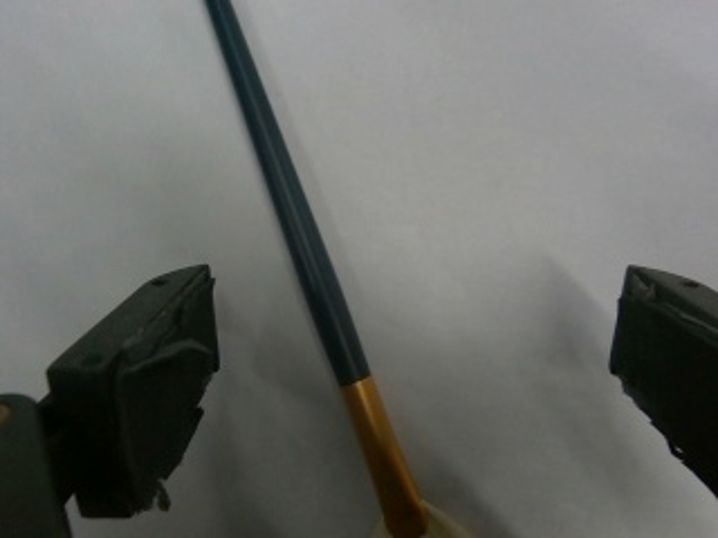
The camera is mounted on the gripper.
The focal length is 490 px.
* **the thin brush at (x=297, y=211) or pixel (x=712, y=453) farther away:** the thin brush at (x=297, y=211)
